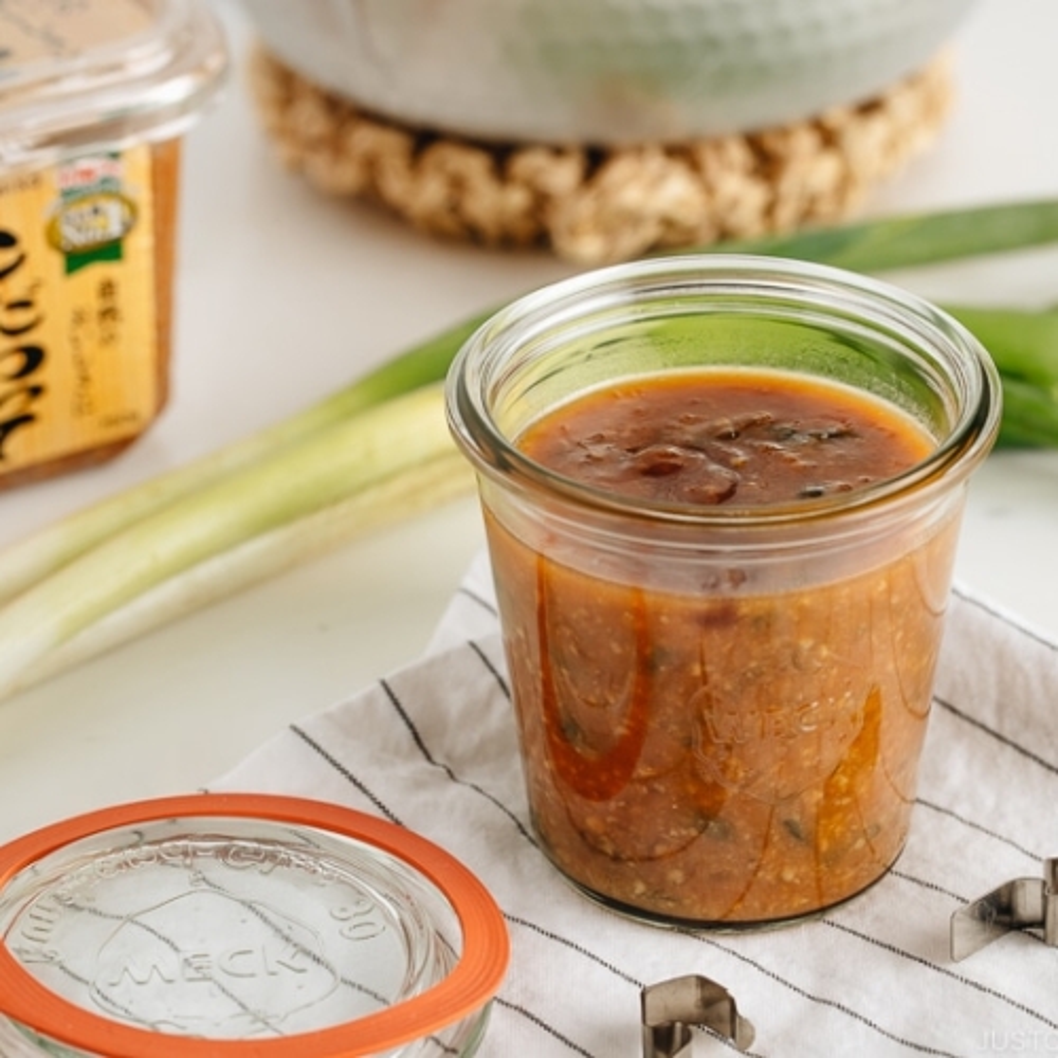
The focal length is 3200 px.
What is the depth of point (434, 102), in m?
0.716
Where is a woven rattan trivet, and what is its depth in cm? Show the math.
Position in the image: (602, 178)
Edges: (284, 159), (894, 172)
Span in pixels = sqrt((894 - 284)^2 + (172 - 159)^2) = 610 px
Actual span: about 14.1 cm
Depth = focal length * actual span / span in pixels = 3200 * 14.1 / 610 = 74.0 cm
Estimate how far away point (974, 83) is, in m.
0.872
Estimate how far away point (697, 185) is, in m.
0.727
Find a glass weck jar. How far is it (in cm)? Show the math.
Position in the image: (716, 585)
Edges: (722, 254), (722, 921)
Span in pixels = 921 - 254 = 667 px
Actual span: about 10.6 cm
Depth = focal length * actual span / span in pixels = 3200 * 10.6 / 667 = 50.9 cm
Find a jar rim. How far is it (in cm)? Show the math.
Position in the image: (705, 282)
Edges: (447, 379), (997, 379)
Span in pixels = 997 - 447 = 550 px
Actual span: about 8.9 cm
Depth = focal length * actual span / span in pixels = 3200 * 8.9 / 550 = 51.8 cm
